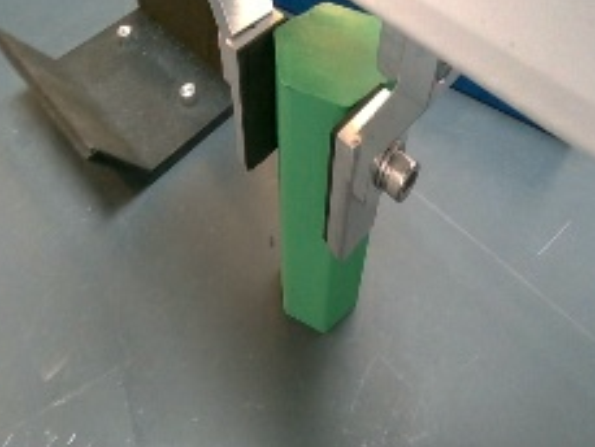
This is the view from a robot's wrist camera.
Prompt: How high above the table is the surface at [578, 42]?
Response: 13.9 cm

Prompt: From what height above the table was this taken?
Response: 17.3 cm

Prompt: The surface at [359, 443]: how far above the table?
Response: 0.0 cm

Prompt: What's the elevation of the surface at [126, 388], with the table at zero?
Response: 0.0 cm

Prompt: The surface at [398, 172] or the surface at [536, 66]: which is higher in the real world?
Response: the surface at [536, 66]

